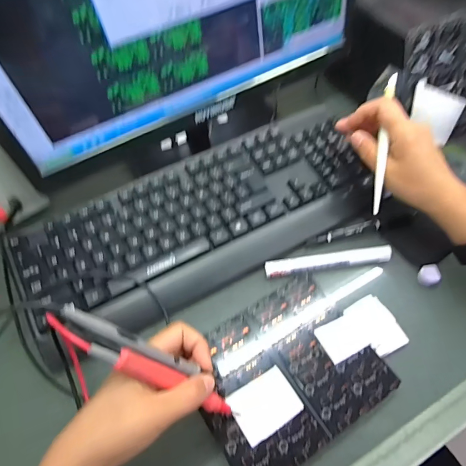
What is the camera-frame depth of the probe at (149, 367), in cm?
25.4
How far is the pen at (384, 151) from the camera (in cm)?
35.5
